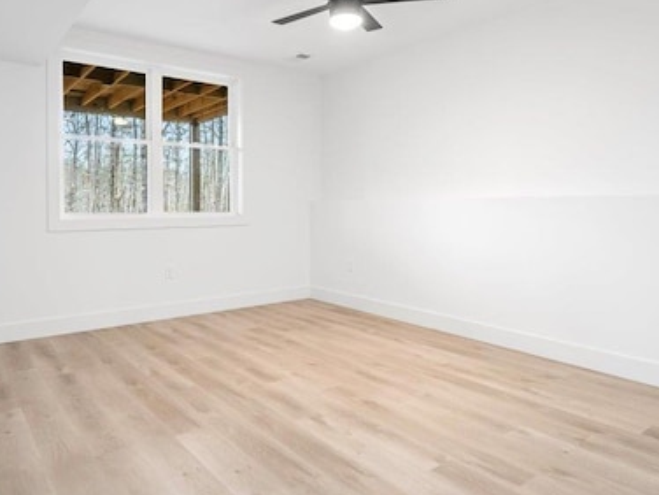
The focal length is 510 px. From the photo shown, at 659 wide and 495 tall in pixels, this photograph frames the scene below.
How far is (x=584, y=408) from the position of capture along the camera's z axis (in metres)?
2.92

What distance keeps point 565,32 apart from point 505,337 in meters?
2.29

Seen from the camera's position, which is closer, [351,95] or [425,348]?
[425,348]

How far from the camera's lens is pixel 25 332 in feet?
13.1

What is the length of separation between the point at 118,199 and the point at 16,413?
2384mm

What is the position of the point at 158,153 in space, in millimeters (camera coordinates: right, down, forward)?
(-1653, -910, 4717)

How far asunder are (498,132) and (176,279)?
3.17 m

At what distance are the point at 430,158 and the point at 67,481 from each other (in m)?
3.71

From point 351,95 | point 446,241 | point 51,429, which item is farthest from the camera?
point 351,95

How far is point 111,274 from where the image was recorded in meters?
4.43

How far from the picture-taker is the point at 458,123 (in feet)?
14.4

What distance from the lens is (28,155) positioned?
394 centimetres

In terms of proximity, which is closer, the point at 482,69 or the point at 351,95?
the point at 482,69

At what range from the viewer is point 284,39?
444 cm

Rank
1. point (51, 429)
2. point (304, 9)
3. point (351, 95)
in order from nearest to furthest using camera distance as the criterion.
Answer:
1. point (51, 429)
2. point (304, 9)
3. point (351, 95)

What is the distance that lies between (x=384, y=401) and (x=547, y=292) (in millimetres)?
1654

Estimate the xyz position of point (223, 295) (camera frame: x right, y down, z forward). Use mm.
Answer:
(-1098, 478, 5165)

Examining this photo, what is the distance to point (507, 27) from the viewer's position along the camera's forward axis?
3949 millimetres

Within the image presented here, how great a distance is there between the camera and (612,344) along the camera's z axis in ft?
11.5

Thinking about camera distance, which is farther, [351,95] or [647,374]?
[351,95]

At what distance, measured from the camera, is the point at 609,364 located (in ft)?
11.5

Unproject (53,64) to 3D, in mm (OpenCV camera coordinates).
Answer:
(-2319, -1538, 3994)

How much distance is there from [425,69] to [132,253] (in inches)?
125
